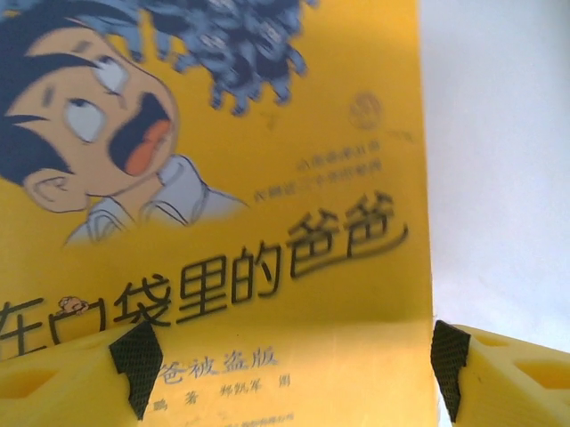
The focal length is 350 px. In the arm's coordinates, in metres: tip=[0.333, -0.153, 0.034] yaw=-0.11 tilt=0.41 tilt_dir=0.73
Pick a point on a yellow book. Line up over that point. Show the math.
Yellow book: at (212, 159)
Spot straight below the gripper: (287, 336)
Error right in the picture ≈ -0.017 m
Error up in the picture ≈ 0.048 m
Picture right, in the arm's axes = (cos(yaw), sin(yaw)) = (cos(-0.11), sin(-0.11)) = (0.994, -0.110)
Picture up, in the arm's axes = (-sin(yaw), cos(yaw)) = (0.110, 0.994)
Move = error right × picture right + error up × picture up = -0.017 × (0.994, -0.110) + 0.048 × (0.110, 0.994) = (-0.012, 0.050) m
Goal = tip + move = (0.333, -0.153) + (-0.012, 0.050) = (0.321, -0.103) m
Distance to move = √((-0.012)² + 0.050²) = 0.051 m
Already lined up (within 0.02 m)? 0.051 ≥ 0.02, so no
